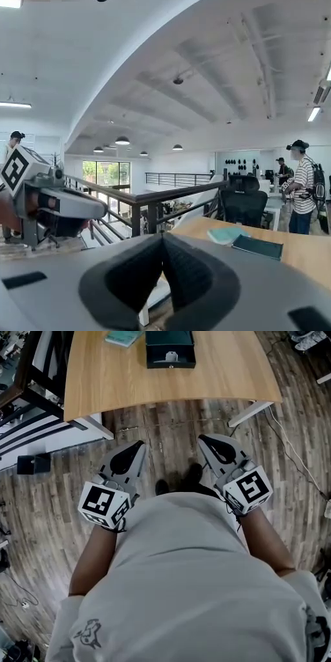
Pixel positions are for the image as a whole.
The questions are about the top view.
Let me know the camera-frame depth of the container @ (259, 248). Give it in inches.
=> 19.8 inches
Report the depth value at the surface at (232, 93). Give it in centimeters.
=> 368.8 centimeters
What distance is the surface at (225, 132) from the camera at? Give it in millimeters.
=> 5908 millimeters
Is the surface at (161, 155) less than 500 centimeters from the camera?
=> No
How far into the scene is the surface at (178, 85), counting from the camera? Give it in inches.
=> 142.9 inches
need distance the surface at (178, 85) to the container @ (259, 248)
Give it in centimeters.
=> 419.1 centimeters
